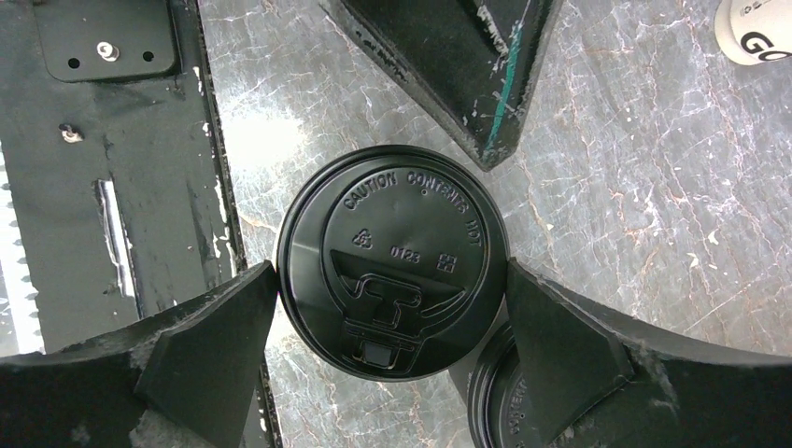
I'm trying to figure out if the lid at (394, 246) or the cup is closer to the camera. Which?

The lid.

To pick up the lid at (394, 246), how wide is it across?

8.2 centimeters.

